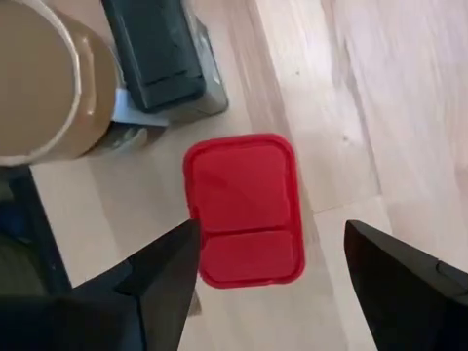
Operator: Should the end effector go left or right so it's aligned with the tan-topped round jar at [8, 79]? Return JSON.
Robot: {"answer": "left"}
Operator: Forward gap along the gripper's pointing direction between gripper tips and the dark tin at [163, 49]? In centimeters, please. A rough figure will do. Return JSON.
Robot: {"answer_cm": 4}
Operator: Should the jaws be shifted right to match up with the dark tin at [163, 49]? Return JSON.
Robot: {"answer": false}
